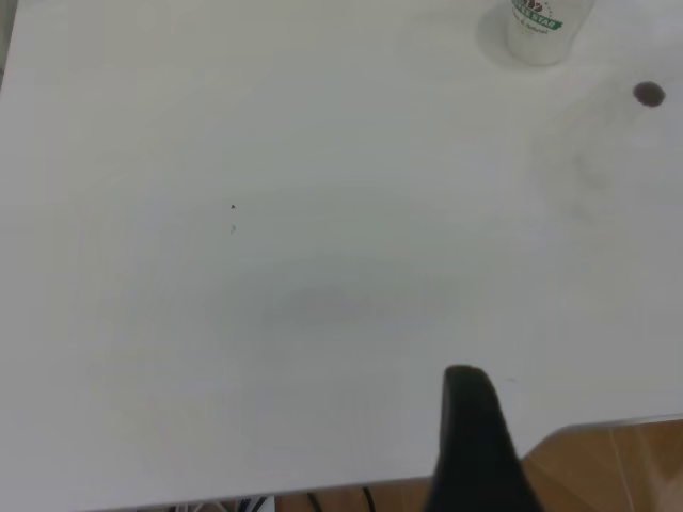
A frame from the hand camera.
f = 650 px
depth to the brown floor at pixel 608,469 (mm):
1307
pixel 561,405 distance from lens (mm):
464
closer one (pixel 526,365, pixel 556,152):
pixel 526,365
